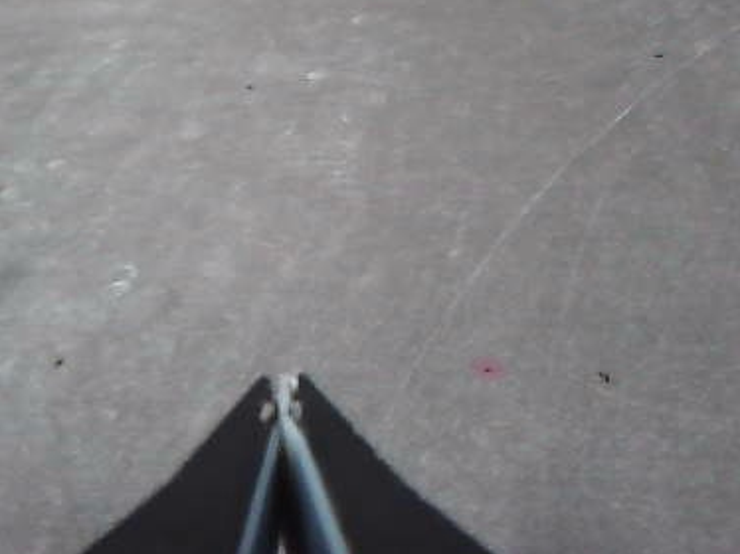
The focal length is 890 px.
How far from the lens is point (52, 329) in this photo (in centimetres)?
34.9

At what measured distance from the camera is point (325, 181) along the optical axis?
0.418 m

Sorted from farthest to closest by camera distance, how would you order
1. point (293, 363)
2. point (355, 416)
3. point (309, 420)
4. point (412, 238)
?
1. point (412, 238)
2. point (293, 363)
3. point (355, 416)
4. point (309, 420)

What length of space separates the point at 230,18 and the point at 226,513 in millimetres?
563

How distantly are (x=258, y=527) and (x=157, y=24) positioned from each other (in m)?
0.570

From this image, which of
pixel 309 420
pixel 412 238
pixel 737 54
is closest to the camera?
pixel 309 420

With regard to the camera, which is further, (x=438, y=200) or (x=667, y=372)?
(x=438, y=200)

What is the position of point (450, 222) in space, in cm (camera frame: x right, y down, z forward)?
(3.4, -2.3, 38.0)

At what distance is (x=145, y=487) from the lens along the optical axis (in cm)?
28.1

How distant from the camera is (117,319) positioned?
35.0 cm

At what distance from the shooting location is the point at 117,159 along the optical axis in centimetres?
45.8

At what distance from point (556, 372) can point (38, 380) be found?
7.31 inches

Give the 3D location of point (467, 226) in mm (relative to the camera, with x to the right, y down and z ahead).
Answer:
(41, -21, 377)

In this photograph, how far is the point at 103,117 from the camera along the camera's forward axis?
0.500m

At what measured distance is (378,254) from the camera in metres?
0.367

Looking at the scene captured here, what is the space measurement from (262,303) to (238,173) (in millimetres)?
107

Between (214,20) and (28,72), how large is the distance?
0.431 feet

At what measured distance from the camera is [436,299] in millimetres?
341

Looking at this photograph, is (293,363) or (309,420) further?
(293,363)

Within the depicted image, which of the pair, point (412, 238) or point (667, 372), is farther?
point (412, 238)

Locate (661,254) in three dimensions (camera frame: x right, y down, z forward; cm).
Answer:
(10.9, -0.9, 35.0)

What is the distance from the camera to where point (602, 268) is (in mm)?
346

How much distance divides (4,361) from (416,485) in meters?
0.169
